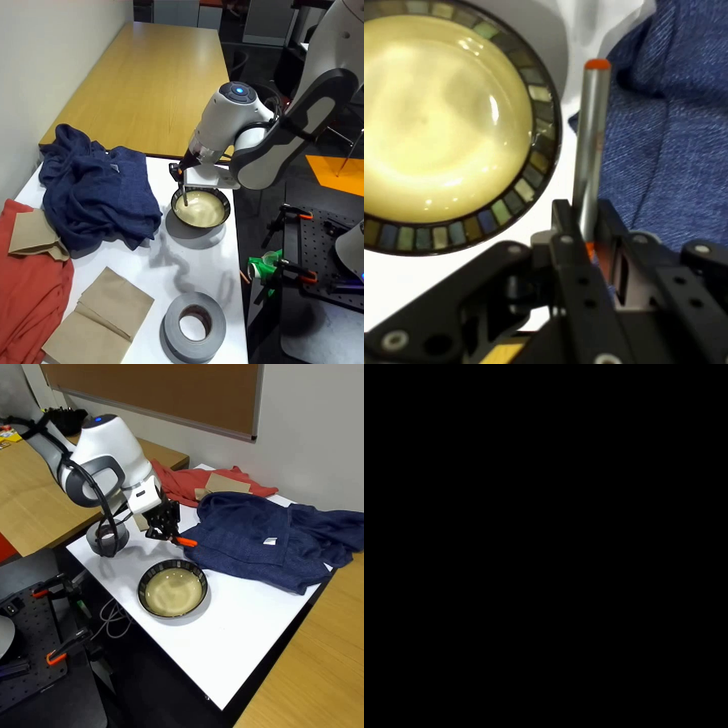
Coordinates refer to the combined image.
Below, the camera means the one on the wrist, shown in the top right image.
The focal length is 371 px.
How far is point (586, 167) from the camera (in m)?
0.157
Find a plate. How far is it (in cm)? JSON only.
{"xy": [414, 117], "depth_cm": 29.3}
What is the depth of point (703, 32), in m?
0.272
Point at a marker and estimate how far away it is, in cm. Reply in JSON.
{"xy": [593, 137], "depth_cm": 15.3}
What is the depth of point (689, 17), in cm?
26.7
